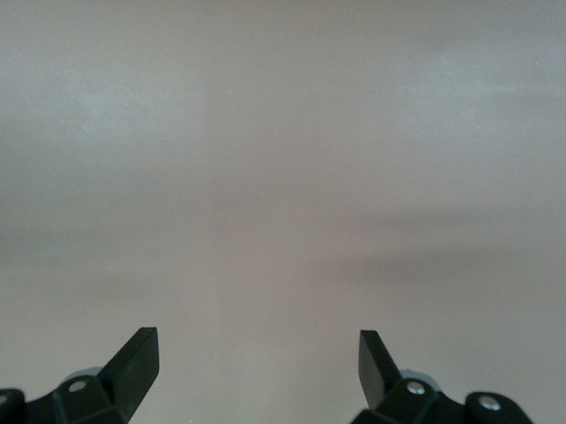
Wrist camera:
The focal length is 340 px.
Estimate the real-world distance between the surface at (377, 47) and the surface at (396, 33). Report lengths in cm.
3.5 cm.
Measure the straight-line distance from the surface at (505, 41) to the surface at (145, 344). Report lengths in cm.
62.4 cm.
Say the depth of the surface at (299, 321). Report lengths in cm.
57.6 cm.
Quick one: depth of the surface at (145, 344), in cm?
13.5 cm.
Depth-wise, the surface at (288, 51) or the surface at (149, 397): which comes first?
The surface at (288, 51).
